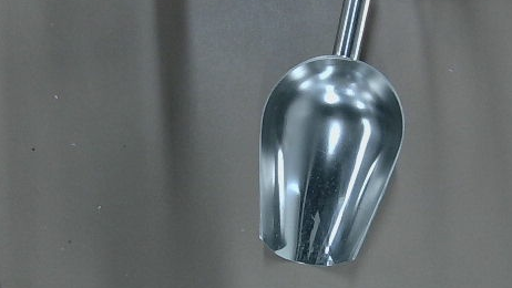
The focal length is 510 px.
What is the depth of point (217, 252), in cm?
38.2
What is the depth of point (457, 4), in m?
0.388
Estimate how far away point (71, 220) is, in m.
0.386
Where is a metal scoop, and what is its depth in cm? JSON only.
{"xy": [333, 175], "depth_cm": 35.1}
